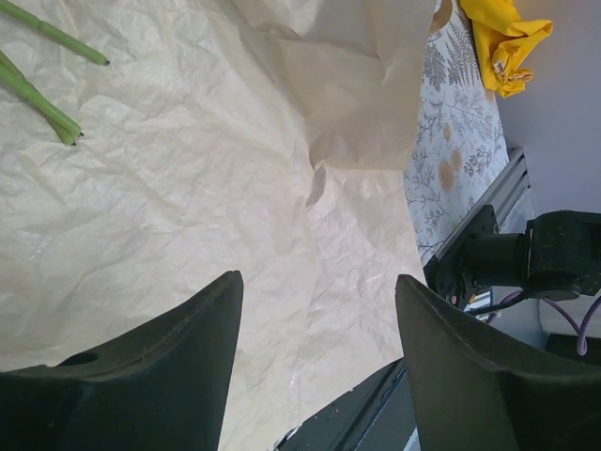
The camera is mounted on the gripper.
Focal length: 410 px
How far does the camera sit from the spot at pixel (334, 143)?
About 287 mm.

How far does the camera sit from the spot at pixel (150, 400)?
About 72 mm.

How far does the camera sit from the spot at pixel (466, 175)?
About 509 mm.

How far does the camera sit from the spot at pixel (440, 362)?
About 91 mm.

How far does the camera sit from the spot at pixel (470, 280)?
About 463 mm.

